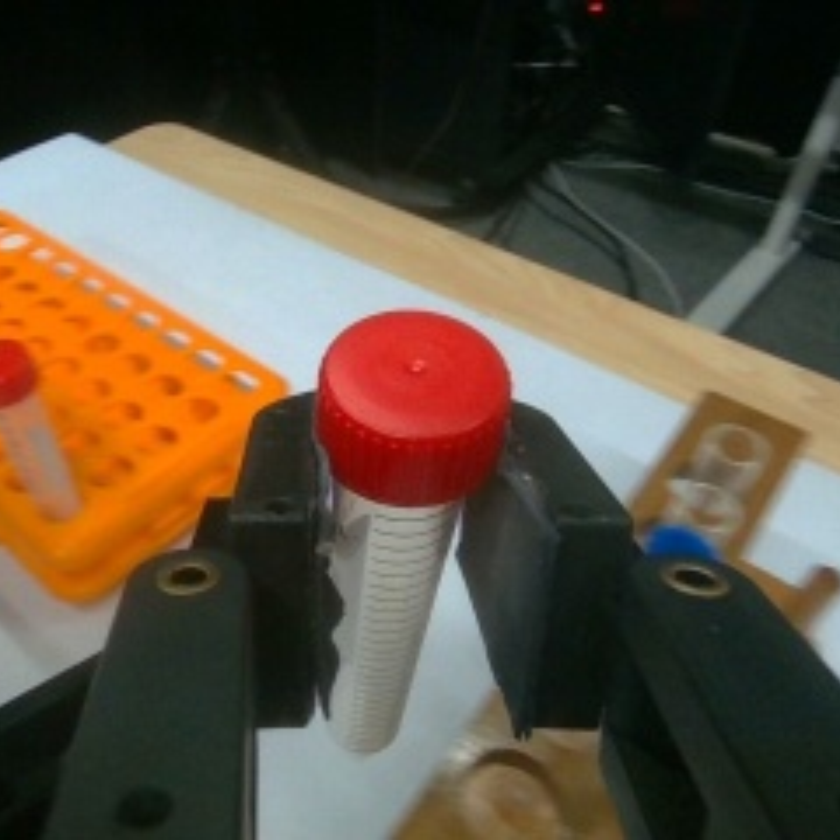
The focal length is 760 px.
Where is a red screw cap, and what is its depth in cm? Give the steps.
Location: (411, 379)
Opposite edges: (316, 409), (509, 409)
Span in pixels = 509 - 316 = 193 px
Real span ~ 1.8 cm
Depth = focal length * real span / span in pixels = 760 * 1.8 / 193 = 7.1 cm
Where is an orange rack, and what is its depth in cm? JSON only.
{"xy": [155, 393], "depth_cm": 33.3}
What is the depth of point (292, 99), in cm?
162.5
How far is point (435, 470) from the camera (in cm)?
7.0
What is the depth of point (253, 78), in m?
1.578
